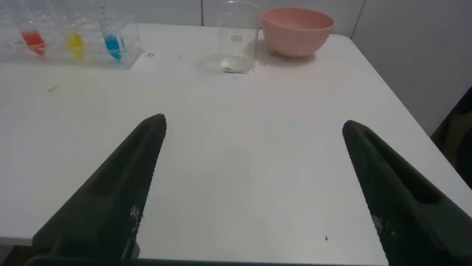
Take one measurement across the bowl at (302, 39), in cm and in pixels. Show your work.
True span ≈ 12.6 cm
Edges: (263, 32), (330, 32)
Span in the image = 330 - 263 = 67 px
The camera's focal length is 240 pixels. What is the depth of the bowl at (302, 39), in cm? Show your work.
Depth = focal length * true span / span in the image = 240 * 12.6 / 67 = 45.1 cm
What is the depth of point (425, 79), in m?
0.70
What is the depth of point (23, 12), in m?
0.41
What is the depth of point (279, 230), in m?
0.23
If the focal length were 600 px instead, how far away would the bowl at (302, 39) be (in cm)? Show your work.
Depth = focal length * true span / span in the image = 600 * 12.6 / 67 = 112.8 cm
